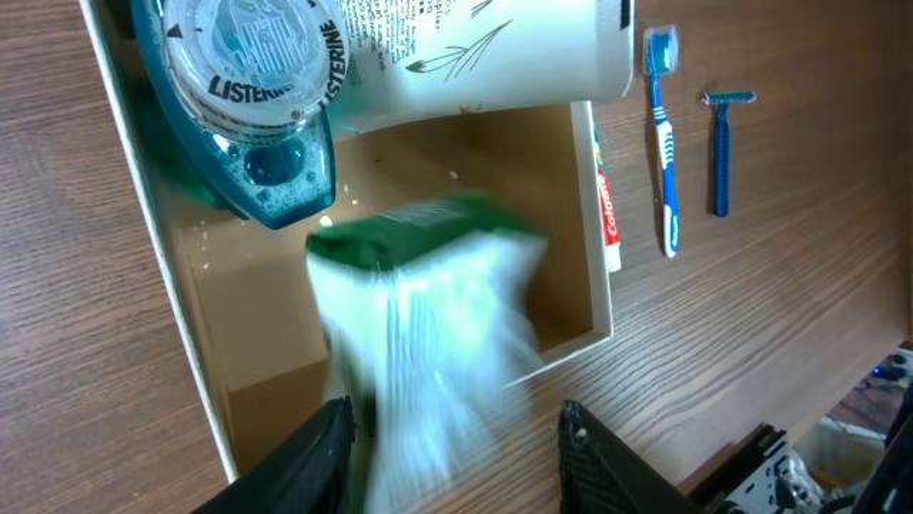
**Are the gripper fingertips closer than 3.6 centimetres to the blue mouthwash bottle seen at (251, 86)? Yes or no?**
No

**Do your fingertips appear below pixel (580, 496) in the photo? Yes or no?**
No

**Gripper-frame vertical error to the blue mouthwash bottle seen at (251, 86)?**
6.4 centimetres up

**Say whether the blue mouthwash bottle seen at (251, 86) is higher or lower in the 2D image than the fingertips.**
Higher

